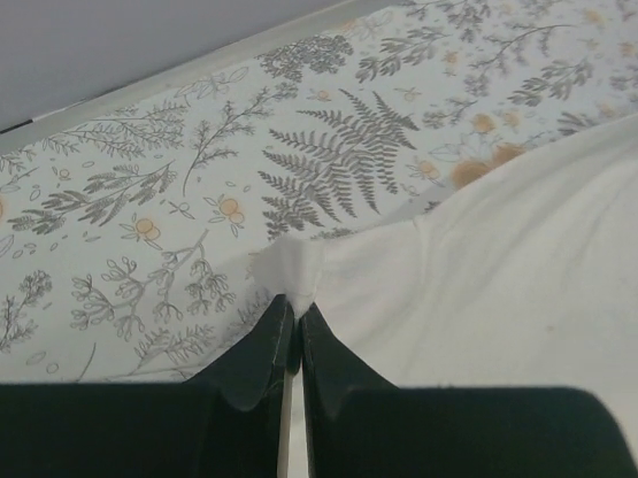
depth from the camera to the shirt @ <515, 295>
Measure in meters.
About 0.328 m from the camera.
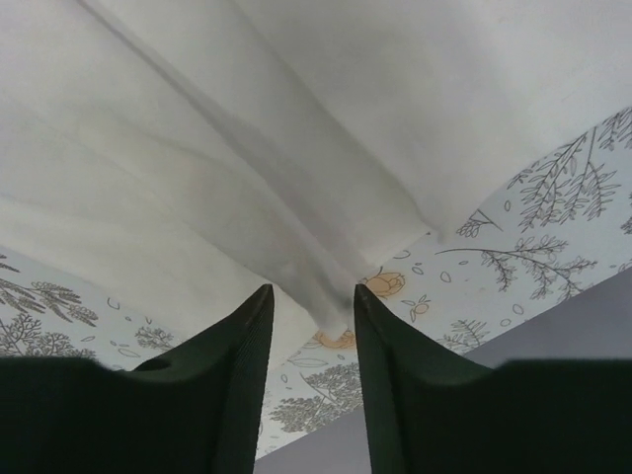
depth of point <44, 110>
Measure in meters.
About 0.115 m from the camera.
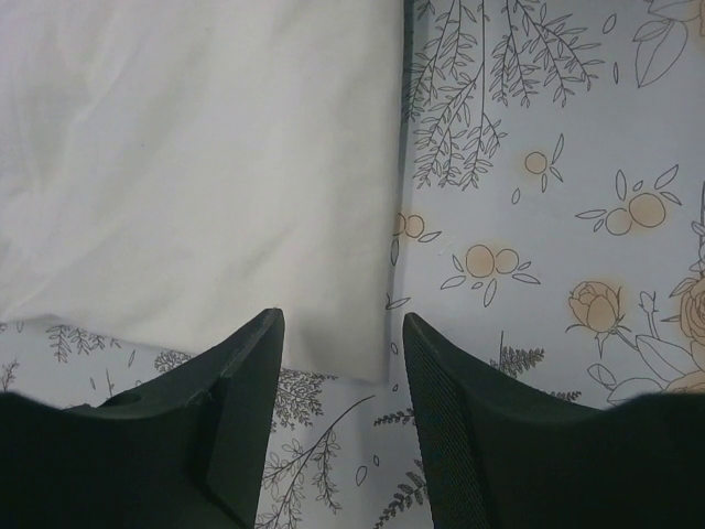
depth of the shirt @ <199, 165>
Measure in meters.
About 0.201 m from the camera.
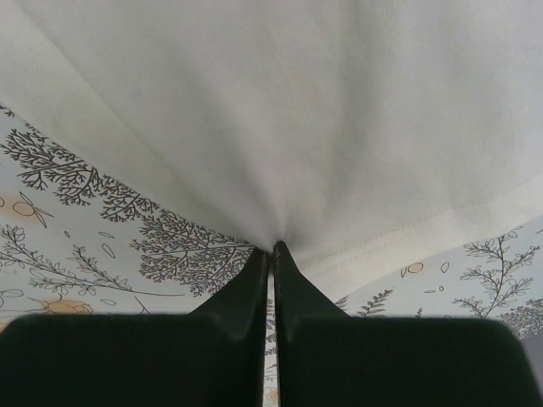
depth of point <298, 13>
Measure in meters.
About 0.092 m from the camera.
